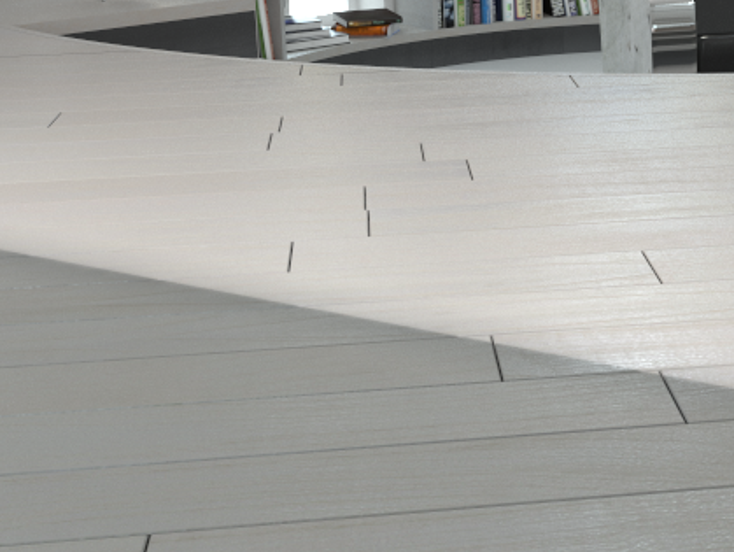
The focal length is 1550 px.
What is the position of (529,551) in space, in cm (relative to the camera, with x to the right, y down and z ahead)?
(12, 21, 119)

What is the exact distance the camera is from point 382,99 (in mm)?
2872

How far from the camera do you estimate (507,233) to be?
6.54ft

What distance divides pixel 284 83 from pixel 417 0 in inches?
161

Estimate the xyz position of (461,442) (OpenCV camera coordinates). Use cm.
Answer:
(8, 15, 139)

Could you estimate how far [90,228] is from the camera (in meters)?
2.13

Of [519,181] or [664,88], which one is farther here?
[664,88]

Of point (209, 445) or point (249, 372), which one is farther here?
point (249, 372)

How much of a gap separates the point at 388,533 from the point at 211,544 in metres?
0.13

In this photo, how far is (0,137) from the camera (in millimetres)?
2708

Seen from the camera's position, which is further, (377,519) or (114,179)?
(114,179)

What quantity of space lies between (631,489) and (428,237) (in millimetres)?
769

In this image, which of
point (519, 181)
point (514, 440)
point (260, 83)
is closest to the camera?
point (514, 440)

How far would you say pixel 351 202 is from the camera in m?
2.18

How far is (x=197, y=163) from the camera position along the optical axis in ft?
8.05

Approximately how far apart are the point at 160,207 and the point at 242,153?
1.06 feet

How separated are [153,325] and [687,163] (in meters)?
0.92

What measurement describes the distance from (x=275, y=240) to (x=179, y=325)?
314mm

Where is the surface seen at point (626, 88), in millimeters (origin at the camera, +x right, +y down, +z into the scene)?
(482, -348, 2861)

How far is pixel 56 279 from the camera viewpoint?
6.30 ft

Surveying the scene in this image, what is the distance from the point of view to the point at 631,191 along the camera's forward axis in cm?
215

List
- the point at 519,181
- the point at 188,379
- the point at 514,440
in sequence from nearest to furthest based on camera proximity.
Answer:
the point at 514,440 < the point at 188,379 < the point at 519,181

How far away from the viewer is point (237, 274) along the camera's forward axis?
1.90m
